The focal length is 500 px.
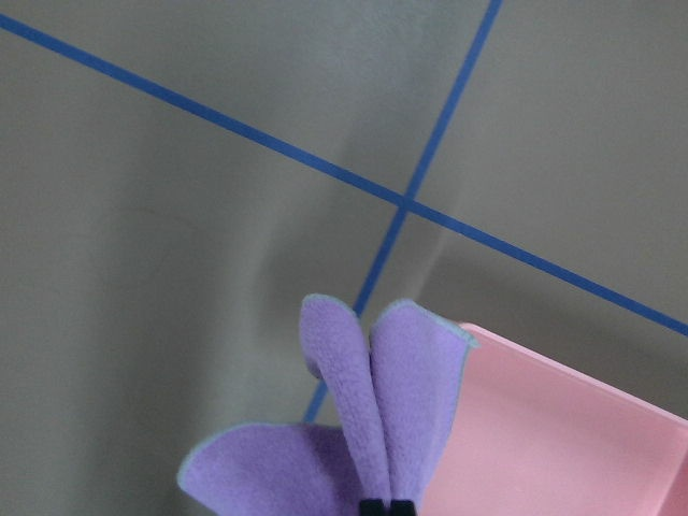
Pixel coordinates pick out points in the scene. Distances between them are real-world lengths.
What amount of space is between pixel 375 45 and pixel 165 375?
1.092 feet

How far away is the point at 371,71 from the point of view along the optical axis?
42.5 centimetres

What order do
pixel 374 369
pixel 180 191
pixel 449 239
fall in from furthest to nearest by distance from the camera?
pixel 449 239 → pixel 180 191 → pixel 374 369

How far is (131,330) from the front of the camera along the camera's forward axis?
0.416 m

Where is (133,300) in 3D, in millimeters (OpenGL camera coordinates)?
(-176, -37, -414)

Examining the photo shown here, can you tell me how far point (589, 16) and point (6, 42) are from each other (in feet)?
1.613

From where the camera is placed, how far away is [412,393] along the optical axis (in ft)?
0.695

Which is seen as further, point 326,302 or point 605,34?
point 605,34

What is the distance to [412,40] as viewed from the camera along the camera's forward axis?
0.427m

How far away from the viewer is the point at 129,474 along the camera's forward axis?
42.3 cm

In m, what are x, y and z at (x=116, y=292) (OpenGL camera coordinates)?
(-0.190, -0.030, -0.412)

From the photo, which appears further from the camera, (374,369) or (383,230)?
(383,230)

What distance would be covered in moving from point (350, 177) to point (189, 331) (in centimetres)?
19.0

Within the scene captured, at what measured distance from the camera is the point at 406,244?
1.436 feet

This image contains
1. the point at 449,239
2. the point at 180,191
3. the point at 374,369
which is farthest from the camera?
the point at 449,239

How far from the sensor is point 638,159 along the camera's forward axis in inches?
18.02

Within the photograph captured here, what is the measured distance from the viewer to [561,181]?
1.478 feet

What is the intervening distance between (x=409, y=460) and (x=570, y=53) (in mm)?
404

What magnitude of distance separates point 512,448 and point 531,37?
0.372 m

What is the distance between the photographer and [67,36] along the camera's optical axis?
39.6 centimetres

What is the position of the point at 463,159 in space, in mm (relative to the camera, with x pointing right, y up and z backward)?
(105, 85, -439)

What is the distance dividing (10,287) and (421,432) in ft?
1.202
